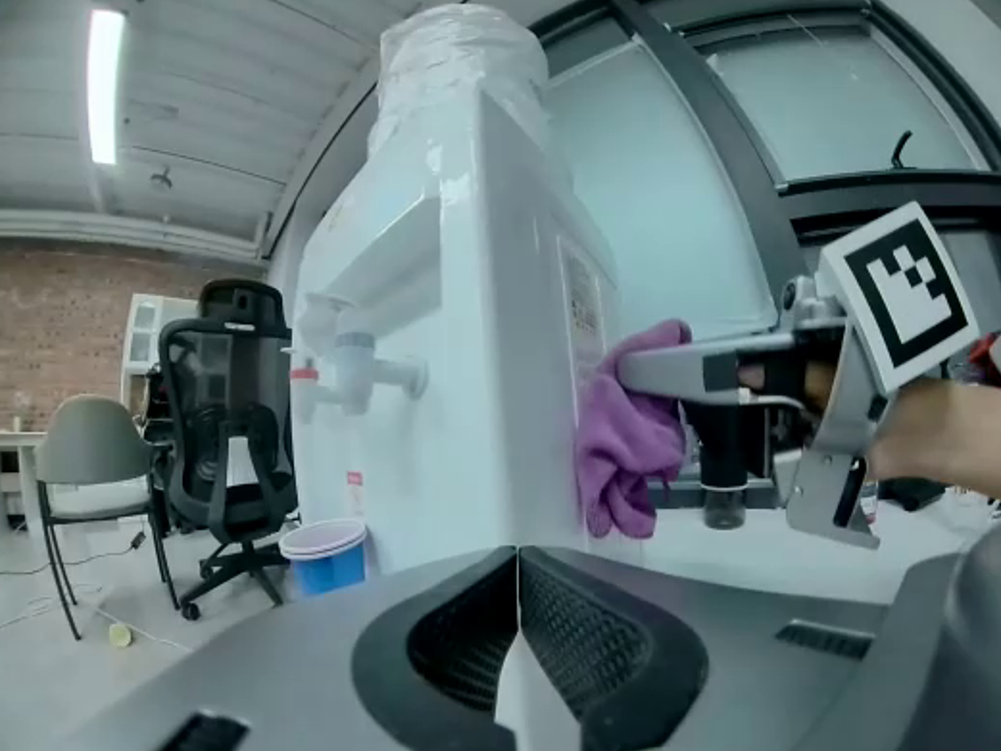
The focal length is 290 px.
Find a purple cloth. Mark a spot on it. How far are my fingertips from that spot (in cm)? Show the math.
Where the fingertips would meet: pixel (531, 541), depth ~ 11.0 cm
Purple cloth: pixel (631, 435), depth ~ 16.5 cm
Ahead = object depth - fingertip depth = 16.5 - 11.0 = 5.5 cm
Right of the fingertips ~ 6.3 cm
Down from the fingertips ~ -3.7 cm
Straight-line distance = sqrt(ahead**2 + right**2 + down**2) = sqrt(5.5**2 + 6.3**2 + (-3.7)**2) = 9.1 cm
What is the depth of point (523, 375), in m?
0.132
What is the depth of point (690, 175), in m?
0.578
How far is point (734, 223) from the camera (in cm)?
53.2
